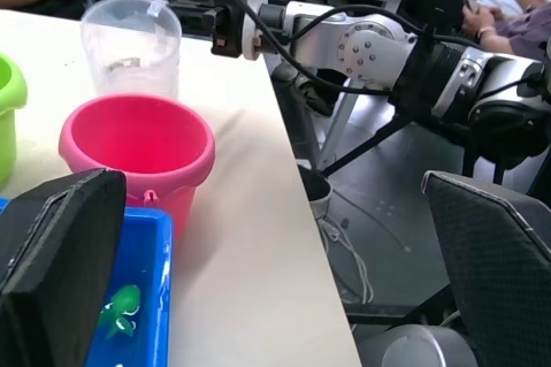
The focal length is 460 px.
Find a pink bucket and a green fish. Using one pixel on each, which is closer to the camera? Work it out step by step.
Pink bucket: at (152, 139), depth ≈ 36.6 cm
Green fish: at (123, 304), depth ≈ 27.5 cm
Comparison: 27.5 < 36.6
Answer: green fish
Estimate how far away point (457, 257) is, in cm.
8.5
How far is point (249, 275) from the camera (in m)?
0.36
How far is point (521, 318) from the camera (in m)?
0.07
